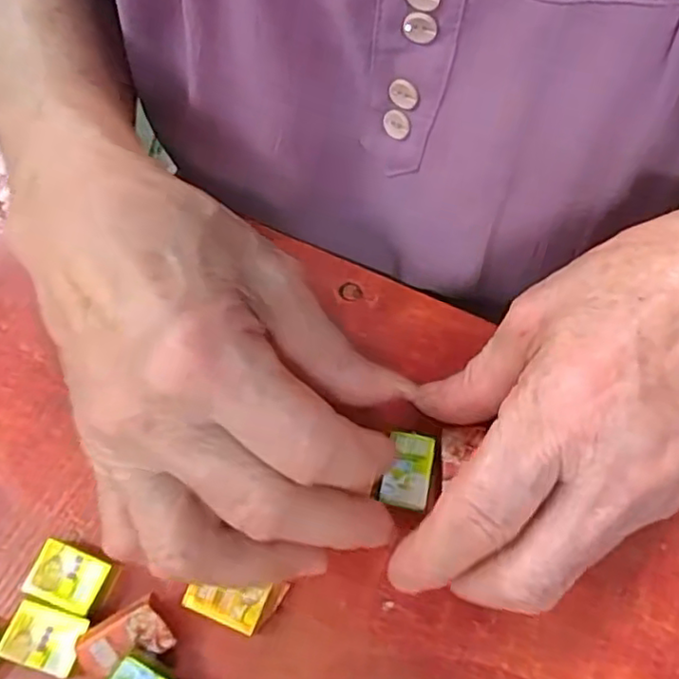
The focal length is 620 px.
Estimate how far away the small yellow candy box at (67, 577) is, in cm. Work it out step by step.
Endpoints: (33, 562), (102, 593)
Actual size ~ 2.5 cm
Size in the image = sqrt((102 - 33)**2 + (593 - 562)**2) = 76 px
Distance from the camera = focal length * actual size / size in the image = 620 * 2.5 / 76 = 20.4 cm
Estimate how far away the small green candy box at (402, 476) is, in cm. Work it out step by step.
Endpoints: (416, 432), (399, 509)
Actual size ~ 2.7 cm
Size in the image = sqrt((416 - 399)**2 + (509 - 432)**2) = 79 px
Distance from the camera = focal length * actual size / size in the image = 620 * 2.7 / 79 = 21.2 cm
